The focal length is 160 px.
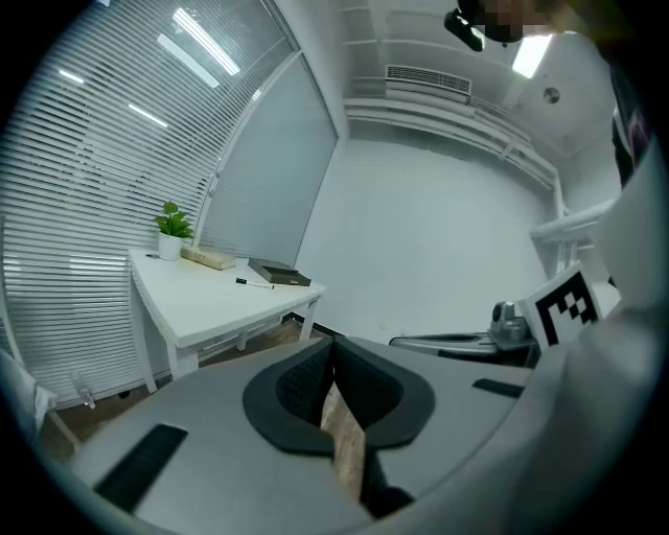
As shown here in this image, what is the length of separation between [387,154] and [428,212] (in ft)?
3.011

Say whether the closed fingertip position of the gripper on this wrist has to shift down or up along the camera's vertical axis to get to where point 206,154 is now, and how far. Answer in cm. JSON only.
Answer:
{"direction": "up", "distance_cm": 58.2}

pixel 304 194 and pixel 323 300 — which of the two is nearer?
pixel 304 194

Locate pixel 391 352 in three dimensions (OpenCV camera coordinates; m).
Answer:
(0.033, 0.051, 0.080)

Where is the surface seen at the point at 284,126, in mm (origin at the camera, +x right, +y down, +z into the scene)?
(-351, -1001, 903)

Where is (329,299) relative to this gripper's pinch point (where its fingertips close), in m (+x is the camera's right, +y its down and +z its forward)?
(-0.046, 0.341, 1.620)

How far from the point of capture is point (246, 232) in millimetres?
966

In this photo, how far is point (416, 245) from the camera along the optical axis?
1572 mm

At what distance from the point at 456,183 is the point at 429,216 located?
2.070 ft

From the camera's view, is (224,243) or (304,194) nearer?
(224,243)

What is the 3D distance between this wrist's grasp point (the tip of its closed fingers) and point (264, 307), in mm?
364

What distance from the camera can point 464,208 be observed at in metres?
1.471

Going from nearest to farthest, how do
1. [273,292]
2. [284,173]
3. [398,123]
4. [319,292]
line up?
[273,292] < [319,292] < [284,173] < [398,123]

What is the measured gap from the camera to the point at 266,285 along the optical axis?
1.886 ft

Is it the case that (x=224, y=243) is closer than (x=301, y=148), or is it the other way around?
(x=224, y=243)

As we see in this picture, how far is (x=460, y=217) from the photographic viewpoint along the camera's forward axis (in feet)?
4.848

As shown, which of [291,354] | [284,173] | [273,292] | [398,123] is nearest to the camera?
[291,354]

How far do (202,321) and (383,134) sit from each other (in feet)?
8.488

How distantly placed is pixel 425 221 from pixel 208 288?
74.74 inches

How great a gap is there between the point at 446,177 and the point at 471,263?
42.55 inches

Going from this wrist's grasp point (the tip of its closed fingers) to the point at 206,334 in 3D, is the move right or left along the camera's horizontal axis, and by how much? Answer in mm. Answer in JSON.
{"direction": "left", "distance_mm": 234}

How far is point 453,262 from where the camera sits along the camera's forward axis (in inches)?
58.08

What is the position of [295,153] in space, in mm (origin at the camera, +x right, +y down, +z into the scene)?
(-311, -916, 1119)

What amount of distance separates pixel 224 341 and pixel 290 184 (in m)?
1.359

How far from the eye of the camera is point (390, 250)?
64.09 inches

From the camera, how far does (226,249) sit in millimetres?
855

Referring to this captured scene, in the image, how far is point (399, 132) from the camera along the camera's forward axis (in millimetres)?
1695
